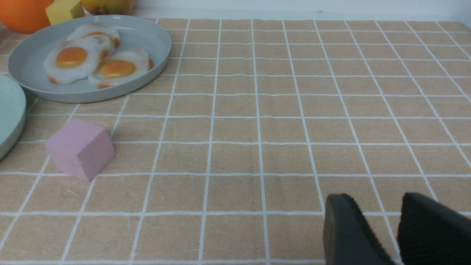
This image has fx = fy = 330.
**In camera depth, does carrying the plate at 144,36 to the pink cube at 79,146 take it farther from the lens or closer to the lens?**
closer

**The pink cube at 79,146 won't move. To reach it, does the plate at 144,36 go up or down in the image?**
down

**Does the width of the pink cube at 79,146 exceed 100 mm? Reply YES or NO.**
NO

**Determine whether the pink cube at 79,146 must move left or right to become horizontally centred in the image.**
right

